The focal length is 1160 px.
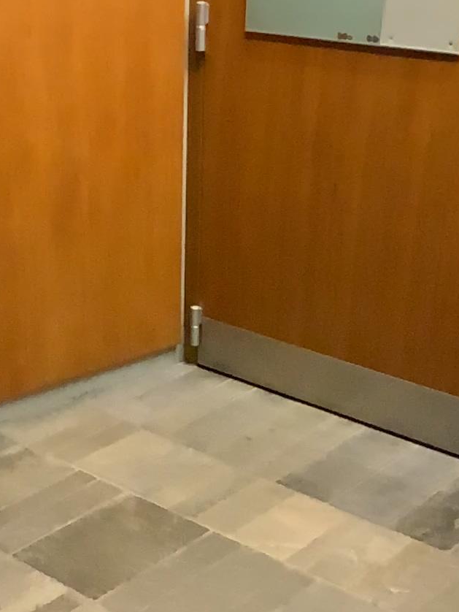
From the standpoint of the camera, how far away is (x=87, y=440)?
123 inches

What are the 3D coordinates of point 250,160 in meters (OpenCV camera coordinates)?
(0.06, -0.40, 3.29)

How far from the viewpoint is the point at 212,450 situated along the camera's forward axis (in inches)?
122

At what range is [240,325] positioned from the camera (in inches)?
137

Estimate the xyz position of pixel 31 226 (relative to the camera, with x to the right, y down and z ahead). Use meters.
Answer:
(-0.53, -0.21, 3.11)

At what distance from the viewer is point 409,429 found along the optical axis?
3.18 m

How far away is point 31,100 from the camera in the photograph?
3.01 meters

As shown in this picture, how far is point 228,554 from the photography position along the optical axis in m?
2.61

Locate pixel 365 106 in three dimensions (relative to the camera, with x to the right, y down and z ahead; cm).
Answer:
(34, -50, 302)

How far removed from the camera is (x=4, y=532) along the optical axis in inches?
104

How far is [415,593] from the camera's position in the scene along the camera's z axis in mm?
2497

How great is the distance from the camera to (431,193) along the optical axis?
9.72 feet
